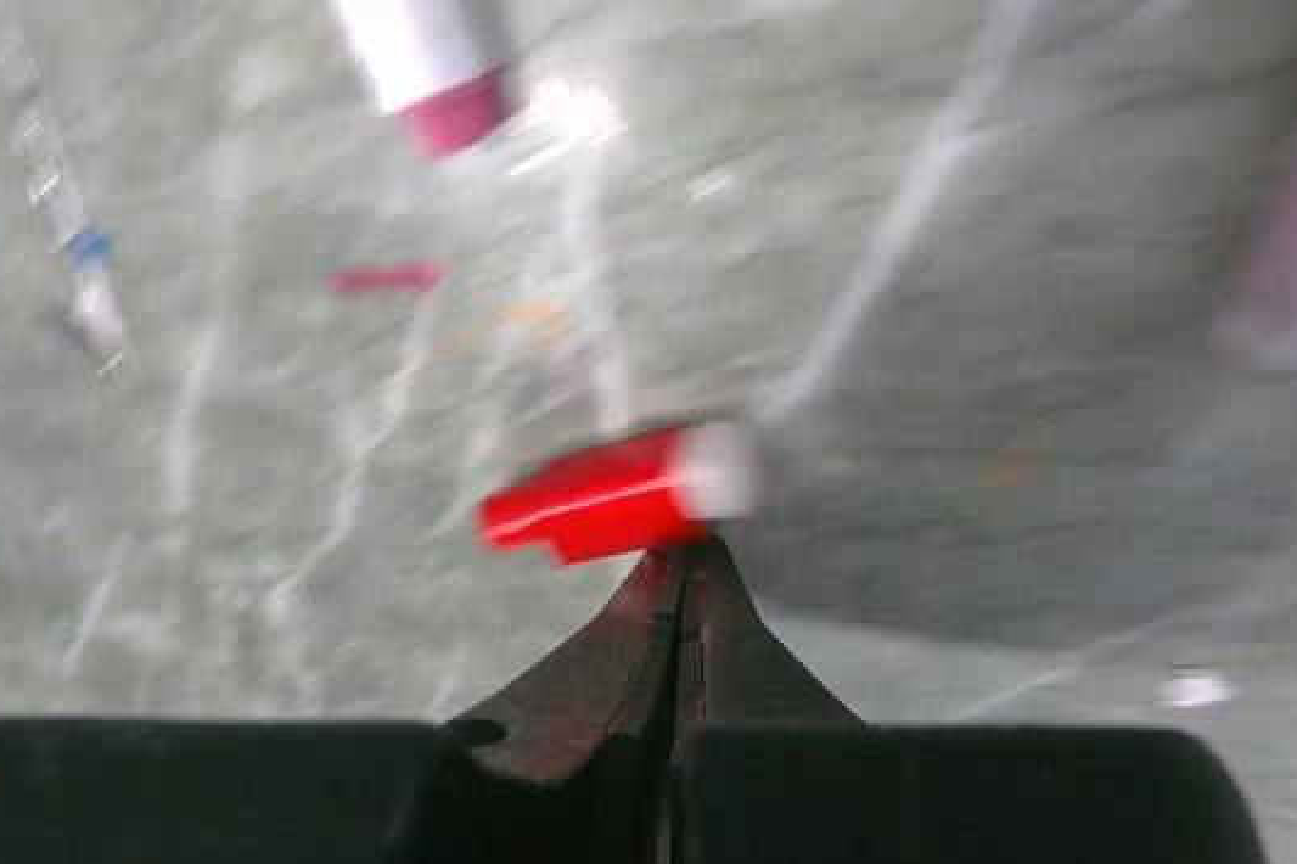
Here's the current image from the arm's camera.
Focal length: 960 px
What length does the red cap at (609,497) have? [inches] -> 1.7 in
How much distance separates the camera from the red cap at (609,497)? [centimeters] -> 13.6 cm
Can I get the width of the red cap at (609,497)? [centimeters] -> 1.6 cm
